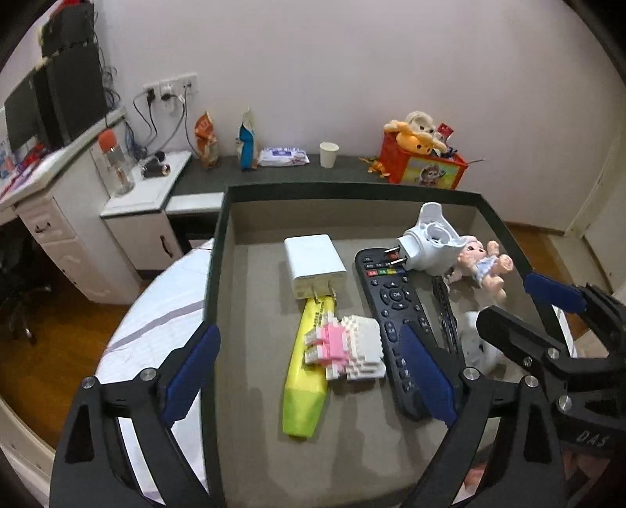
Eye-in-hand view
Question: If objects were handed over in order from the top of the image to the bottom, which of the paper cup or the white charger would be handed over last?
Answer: The white charger

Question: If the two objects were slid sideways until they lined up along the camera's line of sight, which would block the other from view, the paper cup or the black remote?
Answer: The black remote

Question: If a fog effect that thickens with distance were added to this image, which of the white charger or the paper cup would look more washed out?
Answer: The paper cup

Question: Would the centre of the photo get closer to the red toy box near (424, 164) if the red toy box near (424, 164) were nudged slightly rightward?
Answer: No

